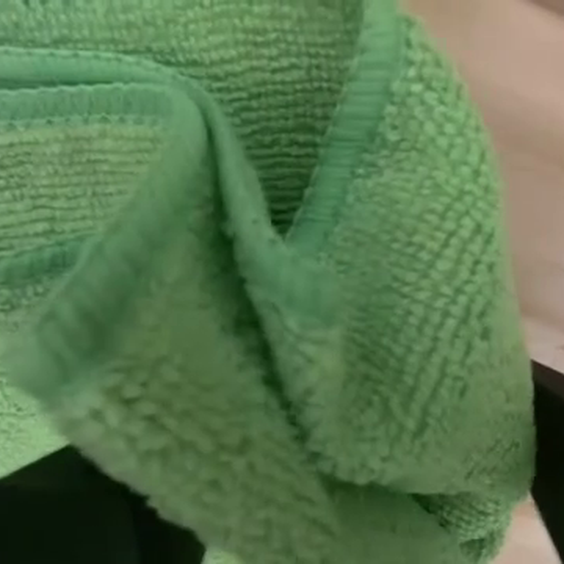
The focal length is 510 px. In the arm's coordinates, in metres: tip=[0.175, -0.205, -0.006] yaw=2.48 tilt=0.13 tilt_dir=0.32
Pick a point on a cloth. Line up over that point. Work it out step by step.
Cloth: at (223, 282)
Spot straight below the gripper: (377, 370)
Offset right in the picture ≈ -0.025 m
Offset up in the picture ≈ 0.032 m
Picture right, in the arm's axes = (cos(yaw), sin(yaw)) = (cos(2.48), sin(2.48)) = (-0.789, 0.614)
Picture up, in the arm's axes = (-sin(yaw), cos(yaw)) = (-0.614, -0.789)
Move = offset right × picture right + offset up × picture up = -0.025 × (-0.789, 0.614) + 0.032 × (-0.614, -0.789) = (0.000, -0.041) m
New position = tip + move = (0.175, -0.205) + (0.000, -0.041) = (0.175, -0.246) m
Length of the move = √(0.000² + (-0.041)²) = 0.041 m
Lined up before the move (within 0.02 m)? 0.041 ≥ 0.02, so no
